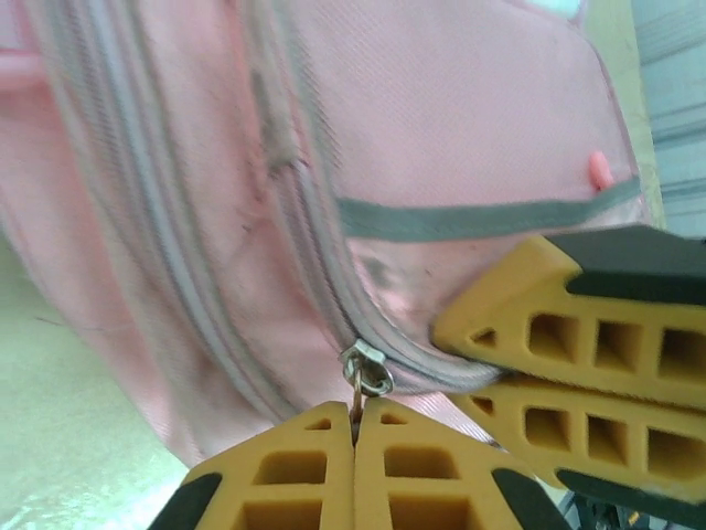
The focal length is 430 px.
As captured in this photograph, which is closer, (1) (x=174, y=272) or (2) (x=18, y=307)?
(1) (x=174, y=272)

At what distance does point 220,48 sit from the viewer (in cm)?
9.9

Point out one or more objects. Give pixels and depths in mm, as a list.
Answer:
- zip slider (368, 371): 90 mm

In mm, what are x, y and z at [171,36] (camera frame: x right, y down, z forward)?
(-39, -49, 93)

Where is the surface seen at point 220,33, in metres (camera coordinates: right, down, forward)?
(-0.030, -0.053, 0.099)

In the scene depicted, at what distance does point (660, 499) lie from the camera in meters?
0.090

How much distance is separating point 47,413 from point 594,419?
0.169 m

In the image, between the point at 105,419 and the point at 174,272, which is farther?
the point at 105,419

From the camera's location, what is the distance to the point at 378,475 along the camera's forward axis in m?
0.063

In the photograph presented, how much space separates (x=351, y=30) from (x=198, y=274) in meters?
0.079

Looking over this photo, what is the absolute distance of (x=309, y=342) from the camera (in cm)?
10.7

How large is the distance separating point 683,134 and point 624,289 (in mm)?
647

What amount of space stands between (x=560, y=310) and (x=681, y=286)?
2.1 centimetres

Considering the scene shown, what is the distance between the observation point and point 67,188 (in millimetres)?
126

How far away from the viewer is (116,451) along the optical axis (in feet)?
0.523

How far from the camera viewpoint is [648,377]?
0.084 metres

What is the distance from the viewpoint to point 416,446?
7.2cm

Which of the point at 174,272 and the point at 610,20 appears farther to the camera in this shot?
the point at 610,20
